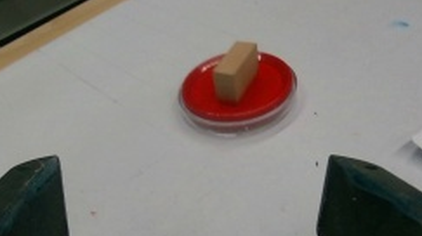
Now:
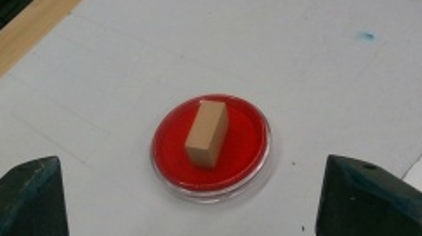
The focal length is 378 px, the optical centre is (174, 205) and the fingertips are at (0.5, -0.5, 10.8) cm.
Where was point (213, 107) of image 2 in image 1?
[243, 46]
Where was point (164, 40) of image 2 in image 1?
[208, 17]
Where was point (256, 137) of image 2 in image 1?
[282, 84]
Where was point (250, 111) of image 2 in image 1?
[280, 65]
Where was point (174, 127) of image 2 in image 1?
[205, 70]
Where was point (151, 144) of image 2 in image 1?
[181, 87]
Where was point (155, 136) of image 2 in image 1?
[186, 79]
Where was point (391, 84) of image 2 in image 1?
[421, 60]
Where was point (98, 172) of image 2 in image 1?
[126, 109]
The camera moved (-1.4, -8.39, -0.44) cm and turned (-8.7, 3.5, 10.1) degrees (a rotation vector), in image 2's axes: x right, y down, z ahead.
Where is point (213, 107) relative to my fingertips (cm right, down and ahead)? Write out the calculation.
Same point in image 1: (243, 46)
Lens distortion: small
Corrected for the turn = (243, 46) rotated by (8.7, -3.5, -10.1) degrees = (188, -34)
Shift in y = -34 − 107 = -141 px
Pixels from centre = -34 − 205 = -239 px
Depth = (focal length × move down − pixels from centre × move ahead) / shift = (378 × (-8.39) − (-239) × (-0.44)) / (-141) = (-3171.42 − 105.16) / (-141) = -3276.58 / (-141) = 23.2 cm
Right of the camera = (x − centre x) × depth / focal length = (213 − 174) × 23.2 / 378 = 2.4 cm
Down from the camera = (y − centre y) × depth / focal length = (107 − 205) × 23.2 / 378 = -6.0 cm
Offset = (right, down, depth) − fingertips = (2.4, -6.0, 23.2) − (0.5, -0.5, 10.8) = (1.9, -5.5, 12.4) cm
Would closing now pinch that exact spot? no
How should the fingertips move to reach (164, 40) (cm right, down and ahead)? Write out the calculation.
Same point in image 1: (208, 17)
Lens distortion: small
Corrected for the turn = (208, 17) rotated by (8.7, -3.5, -10.1) degrees = (145, -62)
Shift in y = -62 − 40 = -102 px
Pixels from centre = -62 − 205 = -267 px
Depth = (focal length × move down − pixels from centre × move ahead) / shift = (378 × (-8.39) − (-267) × (-0.44)) / (-102) = (-3171.42 − 117.48) / (-102) = -3288.9 / (-102) = 32.2 cm
Right of the camera = (x − centre x) × depth / focal length = (164 − 174) × 32.2 / 378 = -0.9 cm
Down from the camera = (y − centre y) × depth / focal length = (40 − 205) × 32.2 / 378 = -14.1 cm
Offset = (right, down, depth) − fingertips = (-0.9, -14.1, 32.2) − (0.5, -0.5, 10.8) = (-1.4, -13.6, 21.4) cm
Would closing now pinch that exact spot? no
